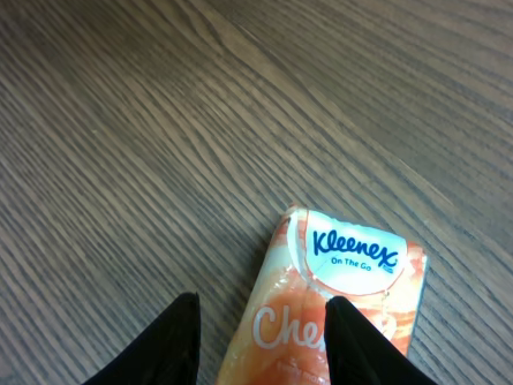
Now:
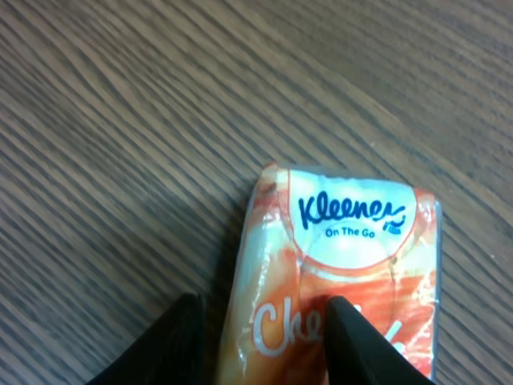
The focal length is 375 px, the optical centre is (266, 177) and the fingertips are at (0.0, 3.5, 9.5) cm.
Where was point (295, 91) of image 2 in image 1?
[362, 172]
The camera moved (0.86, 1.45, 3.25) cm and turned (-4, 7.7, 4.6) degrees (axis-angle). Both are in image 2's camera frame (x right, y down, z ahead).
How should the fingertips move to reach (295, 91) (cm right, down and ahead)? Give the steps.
Same point in image 1: (362, 172)
Lens distortion: small
With the camera's turn undone = (362, 172) rotated by (4, -7.7, -4.6) degrees = (308, 141)
Shift in y = 141 − 91 = 50 px
Pixels from centre = 141 − 177 = -36 px
Depth = (focal length × move down − pixels from centre × move ahead) / shift = (375 × 1.45 − (-36) × 3.25) / 50 = (543.75 − (-117)) / 50 = 660.75 / 50 = 13.2 cm
Right of the camera = (x − centre x) × depth / focal length = (295 − 266) × 13.2 / 375 = 1.0 cm
Down from the camera = (y − centre y) × depth / focal length = (91 − 177) × 13.2 / 375 = -3.0 cm
Offset = (right, down, depth) − fingertips = (1.0, -3.0, 13.2) − (0.0, 3.5, 9.5) = (1.0, -6.5, 3.7) cm
Is that point where the fingertips would close? no
